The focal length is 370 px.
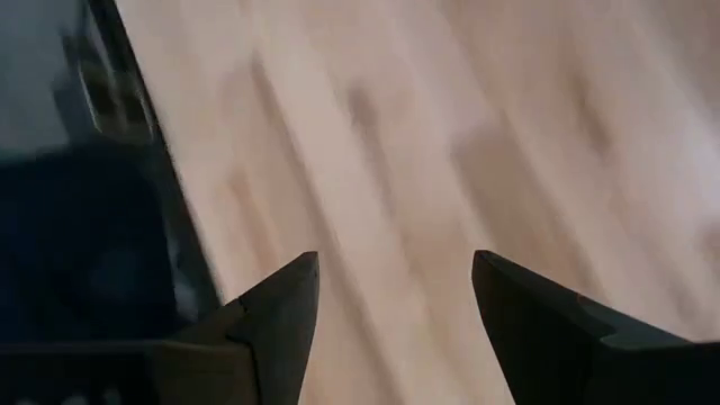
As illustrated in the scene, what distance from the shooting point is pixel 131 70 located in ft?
0.934

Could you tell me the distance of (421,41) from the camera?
0.232m

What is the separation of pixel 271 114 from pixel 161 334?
0.601ft

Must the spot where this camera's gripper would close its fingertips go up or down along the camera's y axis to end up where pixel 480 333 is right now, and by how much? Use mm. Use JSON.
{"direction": "down", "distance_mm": 60}

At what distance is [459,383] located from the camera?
21.9cm

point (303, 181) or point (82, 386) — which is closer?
point (82, 386)

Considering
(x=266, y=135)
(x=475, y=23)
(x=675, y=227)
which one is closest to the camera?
(x=675, y=227)

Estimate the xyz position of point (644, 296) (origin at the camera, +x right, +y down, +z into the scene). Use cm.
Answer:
(15.2, 5.2, 19.8)

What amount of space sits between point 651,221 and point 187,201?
298mm

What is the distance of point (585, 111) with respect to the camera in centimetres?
20.8

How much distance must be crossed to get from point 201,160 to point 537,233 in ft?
0.762

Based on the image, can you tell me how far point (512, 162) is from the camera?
21.7 cm

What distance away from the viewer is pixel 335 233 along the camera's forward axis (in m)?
0.241

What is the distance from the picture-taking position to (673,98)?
0.198 metres

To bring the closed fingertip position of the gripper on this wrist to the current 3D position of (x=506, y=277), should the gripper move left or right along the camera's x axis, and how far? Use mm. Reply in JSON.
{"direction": "right", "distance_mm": 22}

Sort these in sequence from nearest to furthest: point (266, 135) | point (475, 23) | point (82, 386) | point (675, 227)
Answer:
point (82, 386) → point (675, 227) → point (475, 23) → point (266, 135)

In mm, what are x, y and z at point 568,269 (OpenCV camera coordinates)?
(115, 38, 207)

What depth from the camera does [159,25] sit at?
28.1cm

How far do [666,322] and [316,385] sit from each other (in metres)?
0.208

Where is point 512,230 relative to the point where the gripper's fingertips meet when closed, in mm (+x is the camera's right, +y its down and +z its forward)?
(75, -2, 106)

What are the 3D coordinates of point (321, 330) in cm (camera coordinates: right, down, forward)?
(-3.0, 8.5, 24.0)

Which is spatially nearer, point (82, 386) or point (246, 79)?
point (82, 386)

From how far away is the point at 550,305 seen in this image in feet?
0.229

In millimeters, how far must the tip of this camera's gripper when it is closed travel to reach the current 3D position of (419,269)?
122

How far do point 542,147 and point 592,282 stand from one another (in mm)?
81

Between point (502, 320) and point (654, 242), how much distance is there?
0.167 m
